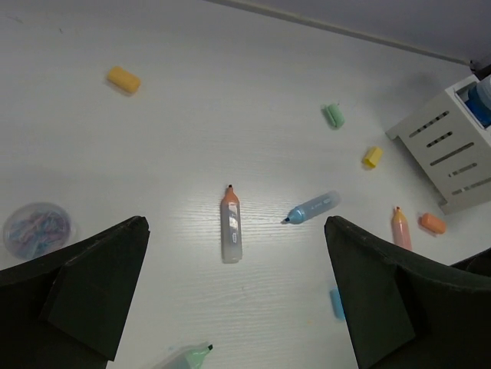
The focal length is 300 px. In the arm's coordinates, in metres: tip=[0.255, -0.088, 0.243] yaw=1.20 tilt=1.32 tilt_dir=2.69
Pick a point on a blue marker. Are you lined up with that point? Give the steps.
Blue marker: at (327, 201)
Spot straight below the gripper: (181, 280)
Error right in the picture: about 0.207 m
Error up in the picture: about 0.120 m
Picture right, in the arm's axes = (cos(yaw), sin(yaw)) = (cos(1.20), sin(1.20)) = (0.362, 0.932)
Picture up, in the arm's axes = (-sin(yaw), cos(yaw)) = (-0.932, 0.362)
Move = error right * picture right + error up * picture up = 0.207 * (0.362, 0.932) + 0.120 * (-0.932, 0.362) = (-0.037, 0.236) m
Goal = tip + move = (0.255, -0.088) + (-0.037, 0.236) = (0.218, 0.148) m
Distance to move = sqrt((-0.037)^2 + 0.236^2) = 0.239 m
Lined up (within 0.02 m)? 0.239 >= 0.02, so no
